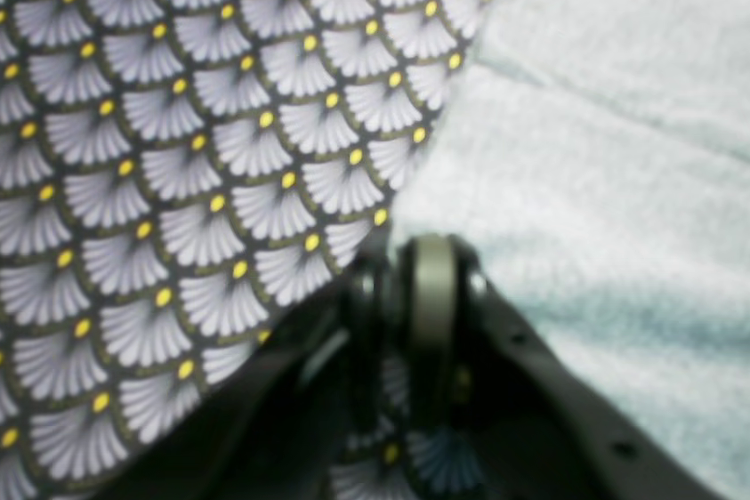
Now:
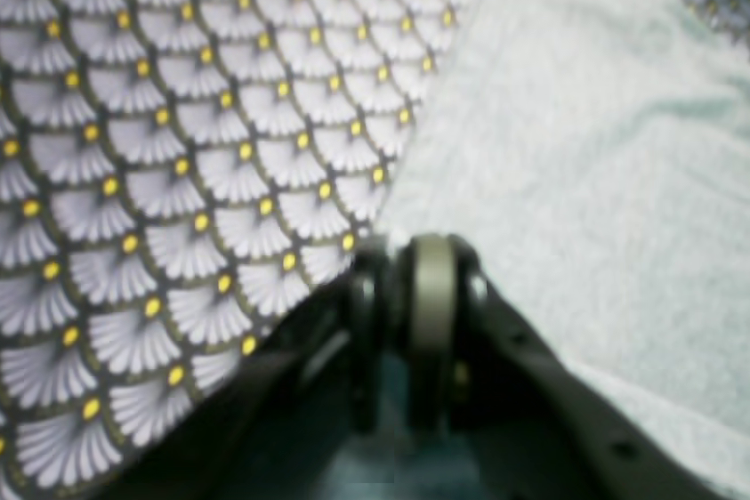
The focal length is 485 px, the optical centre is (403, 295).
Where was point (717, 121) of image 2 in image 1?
out of view
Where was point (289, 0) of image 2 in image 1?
out of view
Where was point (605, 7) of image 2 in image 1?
out of view
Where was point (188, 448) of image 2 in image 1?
on the gripper
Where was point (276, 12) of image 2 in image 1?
out of view
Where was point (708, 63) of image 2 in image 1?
out of view
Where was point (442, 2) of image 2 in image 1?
out of view
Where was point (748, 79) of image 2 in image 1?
out of view
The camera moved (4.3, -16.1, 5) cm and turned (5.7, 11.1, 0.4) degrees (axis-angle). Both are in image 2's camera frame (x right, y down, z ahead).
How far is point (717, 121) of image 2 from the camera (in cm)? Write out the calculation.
In image 1: out of view, so can't triangulate
Estimated depth ≈ 31.3 cm
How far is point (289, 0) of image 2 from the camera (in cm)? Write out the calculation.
In image 1: out of view, so can't triangulate
Estimated depth ≈ 25.3 cm
